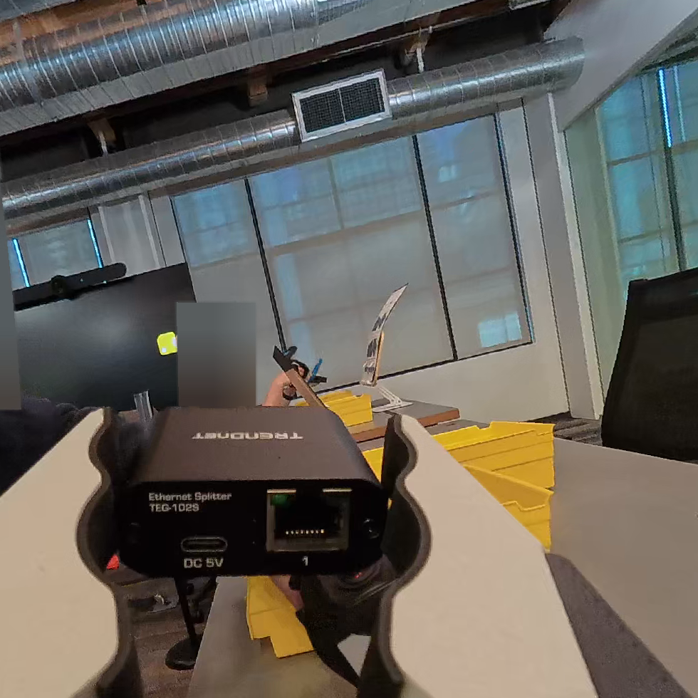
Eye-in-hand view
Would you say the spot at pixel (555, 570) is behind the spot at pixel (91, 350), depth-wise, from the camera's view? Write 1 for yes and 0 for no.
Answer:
0
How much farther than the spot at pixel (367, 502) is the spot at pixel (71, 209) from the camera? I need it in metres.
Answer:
4.81
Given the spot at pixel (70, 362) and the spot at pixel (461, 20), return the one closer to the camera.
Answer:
spot at pixel (70, 362)
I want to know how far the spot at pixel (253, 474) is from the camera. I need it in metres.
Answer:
0.10
